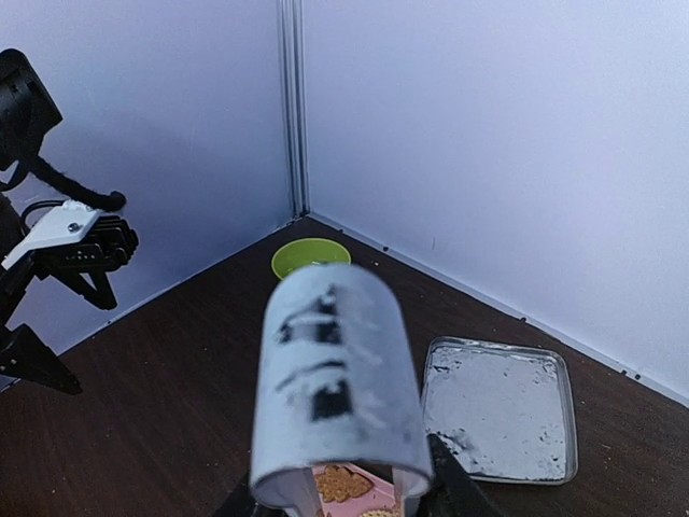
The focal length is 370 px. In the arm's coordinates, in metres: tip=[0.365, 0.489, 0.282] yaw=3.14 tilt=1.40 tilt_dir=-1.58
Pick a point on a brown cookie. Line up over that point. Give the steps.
Brown cookie: pixel (345, 483)
Spot straight below the gripper: below the image
Offset right in the image ≈ -0.007 m
Offset up in the image ≈ 0.085 m
Image right, in the arm's axes = (cos(yaw), sin(yaw)) = (cos(3.14), sin(3.14)) = (-1.000, 0.002)
Image up, in the arm's axes = (-sin(yaw), cos(yaw)) = (-0.002, -1.000)
Move = offset right × image right + offset up × image up = -0.007 × (-1.000, 0.002) + 0.085 × (-0.002, -1.000) = (0.007, -0.085) m
Goal = tip + move = (0.365, 0.489) + (0.007, -0.085) = (0.372, 0.404) m
Distance to move = √(0.007² + (-0.085)²) = 0.085 m
Already lined up (within 0.02 m)? 0.085 ≥ 0.02, so no
